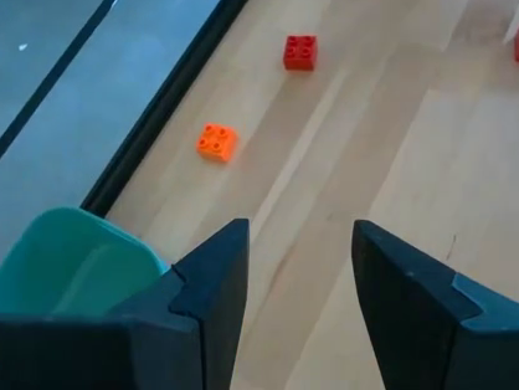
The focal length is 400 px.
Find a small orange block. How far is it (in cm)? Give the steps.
Pixel: (217, 137)
Opposite edges: (211, 159), (222, 125)
Size in the image = sqrt((222 - 211)^2 + (159 - 125)^2) = 36 px
Physical size: about 3.7 cm
Depth = focal length * physical size / size in the image = 400 * 3.7 / 36 = 41.1 cm
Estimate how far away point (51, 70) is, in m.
1.821
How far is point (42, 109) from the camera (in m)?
1.733
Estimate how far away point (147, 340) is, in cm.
3.9
